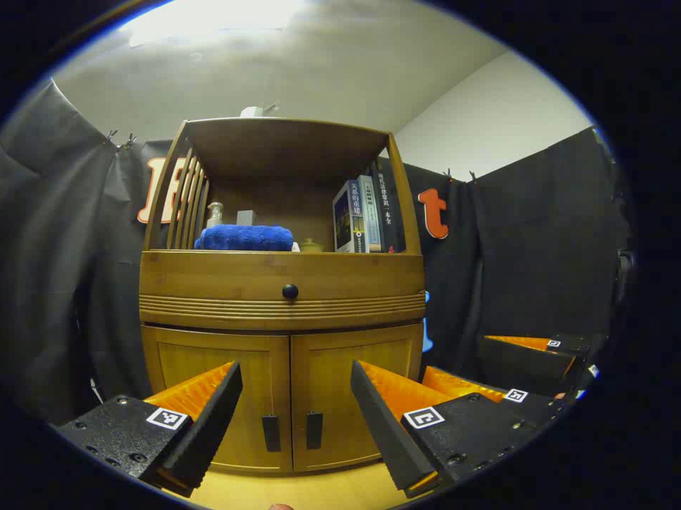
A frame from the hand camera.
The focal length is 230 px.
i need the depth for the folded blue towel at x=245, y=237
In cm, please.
Its depth is about 38.1 centimetres.
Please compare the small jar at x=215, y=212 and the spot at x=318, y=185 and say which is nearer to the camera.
The nearer one is the small jar at x=215, y=212.
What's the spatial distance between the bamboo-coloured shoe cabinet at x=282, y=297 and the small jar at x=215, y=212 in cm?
roughly 40.4 centimetres
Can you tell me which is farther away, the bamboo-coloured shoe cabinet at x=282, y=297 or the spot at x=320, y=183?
The spot at x=320, y=183 is more distant.
